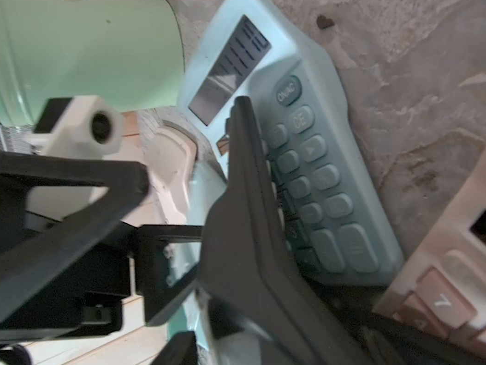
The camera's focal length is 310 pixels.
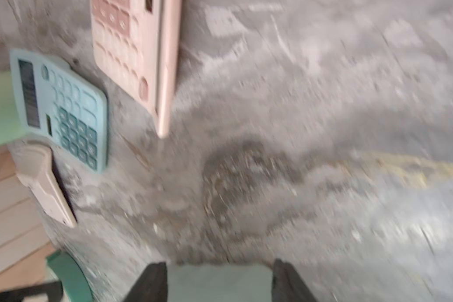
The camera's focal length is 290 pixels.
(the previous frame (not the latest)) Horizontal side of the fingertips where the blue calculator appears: left
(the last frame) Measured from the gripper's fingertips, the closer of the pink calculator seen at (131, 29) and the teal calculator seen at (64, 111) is the pink calculator.
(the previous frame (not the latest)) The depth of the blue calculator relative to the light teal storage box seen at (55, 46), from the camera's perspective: closer.
